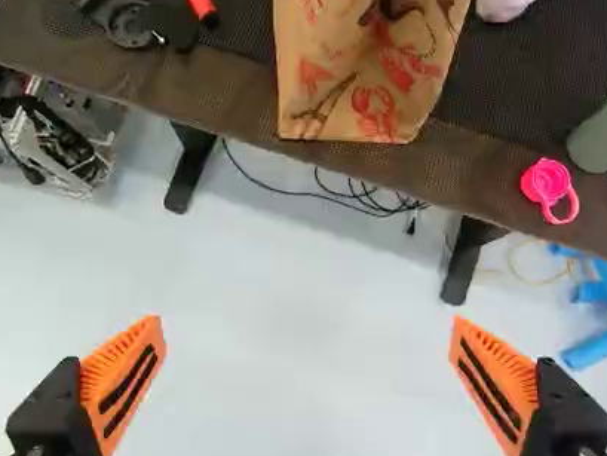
<question>As seen in the photo, which lies farther from the camera: the spot at [303, 174] or the spot at [302, 397]?</question>
<answer>As for the spot at [303, 174] and the spot at [302, 397], the farther away is the spot at [303, 174].</answer>
<question>Quick one: depth of the spot at [328, 373]? I need it in cm.</question>
<answer>From the viewpoint of this photo, the spot at [328, 373] is 98.0 centimetres away.</answer>
<question>Distance of the spot at [557, 318] from the lens? I need it in cm.</question>
<answer>The spot at [557, 318] sits 103.5 centimetres from the camera.</answer>
<question>Depth to the spot at [364, 441], please. I need it in cm.</question>
<answer>The camera is separated from the spot at [364, 441] by 93.3 centimetres.</answer>
